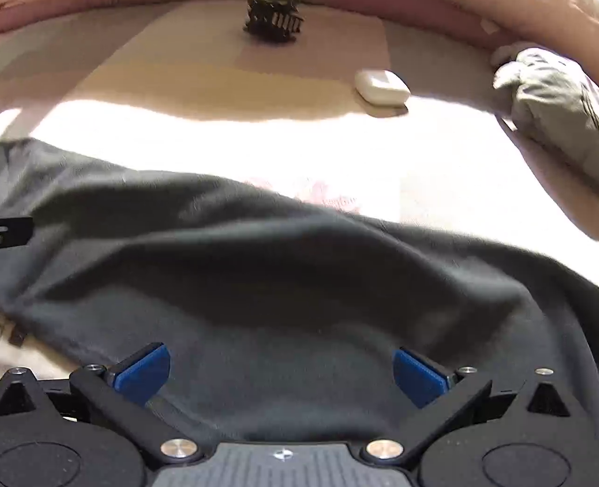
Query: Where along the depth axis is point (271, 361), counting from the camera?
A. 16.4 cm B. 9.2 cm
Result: A
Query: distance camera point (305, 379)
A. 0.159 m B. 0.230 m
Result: A
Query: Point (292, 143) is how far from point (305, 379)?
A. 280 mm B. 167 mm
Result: B
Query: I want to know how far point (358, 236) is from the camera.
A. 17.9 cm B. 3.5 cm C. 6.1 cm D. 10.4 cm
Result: A
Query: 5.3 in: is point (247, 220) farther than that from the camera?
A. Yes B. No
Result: A
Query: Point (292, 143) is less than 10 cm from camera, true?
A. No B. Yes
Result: A
